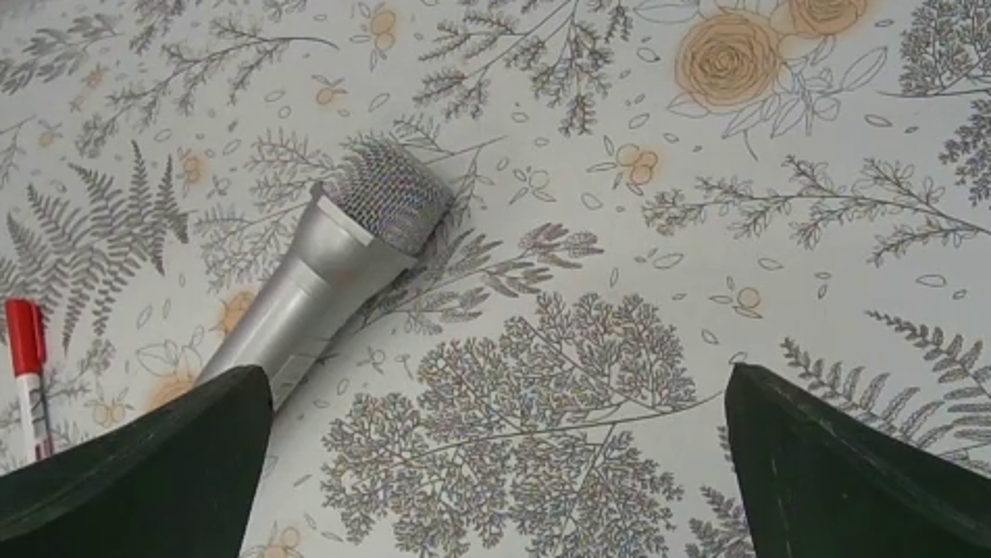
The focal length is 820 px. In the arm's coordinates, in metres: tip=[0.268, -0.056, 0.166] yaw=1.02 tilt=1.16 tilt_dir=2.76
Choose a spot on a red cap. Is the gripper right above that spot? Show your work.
Red cap: at (19, 311)
Where the gripper would land: (657, 437)
Gap right in the picture ~ -0.314 m
Gap up in the picture ~ 0.066 m
Picture right, in the arm's axes = (cos(yaw), sin(yaw)) = (cos(1.02), sin(1.02)) = (0.523, 0.852)
Picture up, in the arm's axes = (-sin(yaw), cos(yaw)) = (-0.852, 0.523)
Move = gap right * picture right + gap up * picture up = -0.314 * (0.523, 0.852) + 0.066 * (-0.852, 0.523) = (-0.220, -0.233) m
Target = tip + move = (0.268, -0.056) + (-0.220, -0.233) = (0.048, -0.289) m
Distance to move = sqrt((-0.220)**2 + (-0.233)**2) = 0.320 m
Lined up (within 0.02 m)? 0.320 >= 0.02, so no
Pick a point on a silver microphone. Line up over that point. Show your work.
Silver microphone: at (367, 221)
Where the gripper would land: (657, 437)
Gap right in the picture ~ -0.095 m
Gap up in the picture ~ 0.076 m
Picture right, in the arm's axes = (cos(yaw), sin(yaw)) = (cos(1.02), sin(1.02)) = (0.523, 0.852)
Picture up, in the arm's axes = (-sin(yaw), cos(yaw)) = (-0.852, 0.523)
Move = gap right * picture right + gap up * picture up = -0.095 * (0.523, 0.852) + 0.076 * (-0.852, 0.523) = (-0.114, -0.041) m
Target = tip + move = (0.268, -0.056) + (-0.114, -0.041) = (0.154, -0.097) m
Distance to move = sqrt((-0.114)**2 + (-0.041)**2) = 0.121 m
Lined up before the move (within 0.02 m)? 0.121 >= 0.02, so no
